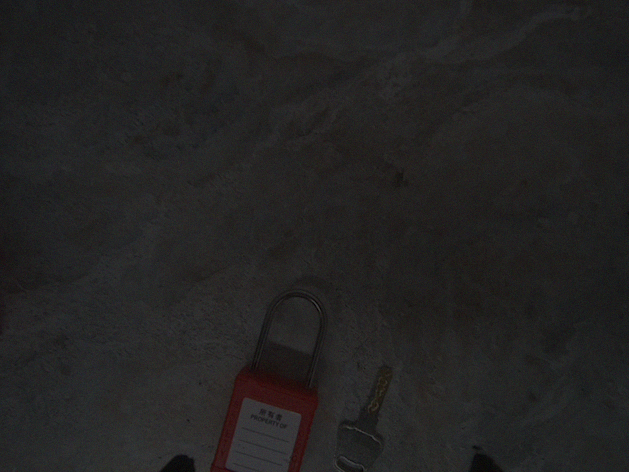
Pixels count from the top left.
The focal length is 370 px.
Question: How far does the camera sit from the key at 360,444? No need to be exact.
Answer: Its depth is about 18 cm.

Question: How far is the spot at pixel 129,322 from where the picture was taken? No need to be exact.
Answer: It's 18 cm away.

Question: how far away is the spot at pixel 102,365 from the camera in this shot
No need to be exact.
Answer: Approximately 18 cm.

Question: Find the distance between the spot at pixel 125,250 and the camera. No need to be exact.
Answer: I'd estimate 19 cm.

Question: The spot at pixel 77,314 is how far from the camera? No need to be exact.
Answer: About 18 cm from the camera.

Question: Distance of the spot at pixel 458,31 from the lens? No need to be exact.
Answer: Its depth is about 20 cm.

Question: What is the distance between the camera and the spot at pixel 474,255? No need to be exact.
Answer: That's 19 cm.

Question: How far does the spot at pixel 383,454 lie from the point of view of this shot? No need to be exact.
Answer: It's about 18 cm away.

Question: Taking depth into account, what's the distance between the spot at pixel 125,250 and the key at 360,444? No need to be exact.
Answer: Close to 15 cm.

